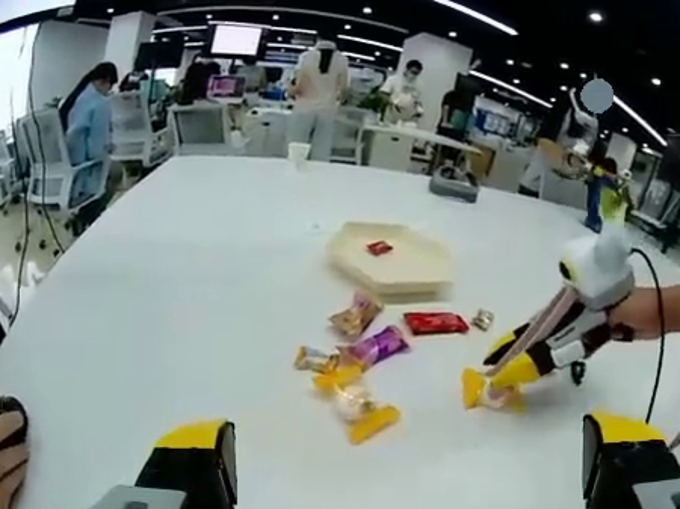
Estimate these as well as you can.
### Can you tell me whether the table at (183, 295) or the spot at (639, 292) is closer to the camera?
The spot at (639, 292)

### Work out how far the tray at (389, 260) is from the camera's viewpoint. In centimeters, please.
53.3 cm

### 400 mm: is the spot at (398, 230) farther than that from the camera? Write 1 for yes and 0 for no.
1

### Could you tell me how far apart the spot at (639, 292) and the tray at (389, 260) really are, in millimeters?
385 mm

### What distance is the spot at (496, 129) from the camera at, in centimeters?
500.5 cm

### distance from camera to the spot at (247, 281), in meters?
0.435 m

